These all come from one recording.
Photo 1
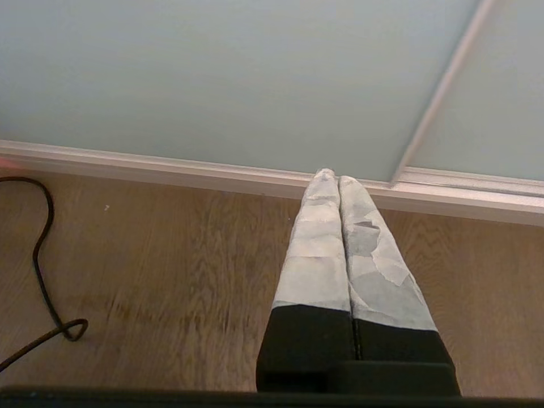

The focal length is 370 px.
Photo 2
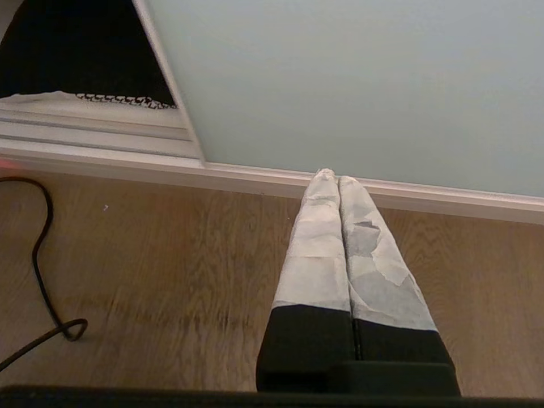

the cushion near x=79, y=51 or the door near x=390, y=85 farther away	The cushion
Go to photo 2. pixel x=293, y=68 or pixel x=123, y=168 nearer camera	Pixel x=293, y=68
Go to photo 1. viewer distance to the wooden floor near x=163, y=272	76 cm
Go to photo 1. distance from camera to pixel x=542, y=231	77 cm
